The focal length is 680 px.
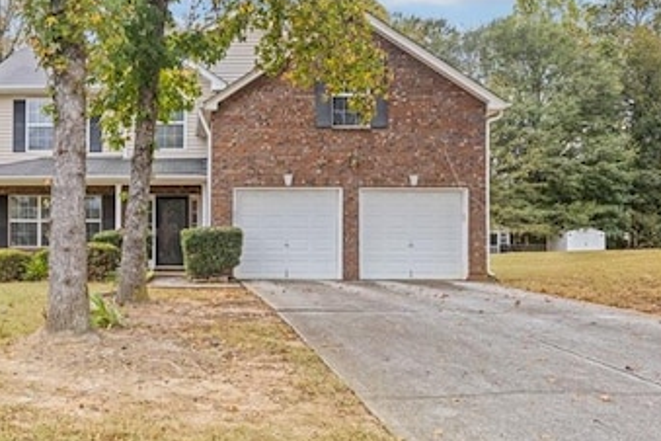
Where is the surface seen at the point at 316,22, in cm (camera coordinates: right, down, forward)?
(-24, -291, 1027)

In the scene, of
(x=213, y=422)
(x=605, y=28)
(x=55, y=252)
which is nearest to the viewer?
(x=213, y=422)

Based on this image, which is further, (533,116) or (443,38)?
(443,38)

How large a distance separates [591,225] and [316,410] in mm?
32111

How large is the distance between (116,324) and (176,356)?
1.47 m

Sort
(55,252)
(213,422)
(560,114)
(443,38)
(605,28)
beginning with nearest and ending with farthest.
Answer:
(213,422)
(55,252)
(605,28)
(560,114)
(443,38)

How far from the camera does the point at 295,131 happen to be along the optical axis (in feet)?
53.2

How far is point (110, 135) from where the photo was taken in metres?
10.4

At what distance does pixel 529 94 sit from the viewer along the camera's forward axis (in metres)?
37.8

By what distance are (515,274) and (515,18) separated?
23.2 meters

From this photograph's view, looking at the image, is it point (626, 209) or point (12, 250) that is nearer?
point (12, 250)

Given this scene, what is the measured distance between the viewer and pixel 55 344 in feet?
22.1

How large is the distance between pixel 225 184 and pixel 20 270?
5.61m

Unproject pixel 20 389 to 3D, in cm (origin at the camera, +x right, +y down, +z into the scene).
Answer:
(-260, 142, 537)

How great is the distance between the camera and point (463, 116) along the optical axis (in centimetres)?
1693

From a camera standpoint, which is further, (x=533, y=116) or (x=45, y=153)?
(x=533, y=116)

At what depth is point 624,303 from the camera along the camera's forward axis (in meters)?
12.5

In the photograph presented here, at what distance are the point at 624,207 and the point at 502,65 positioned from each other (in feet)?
32.7

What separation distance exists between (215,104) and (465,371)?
418 inches

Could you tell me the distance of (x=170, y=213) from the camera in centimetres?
1875

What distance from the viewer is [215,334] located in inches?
321

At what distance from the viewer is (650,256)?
21.5m

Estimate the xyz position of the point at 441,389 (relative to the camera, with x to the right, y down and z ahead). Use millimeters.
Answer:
(924, 1456, 6091)
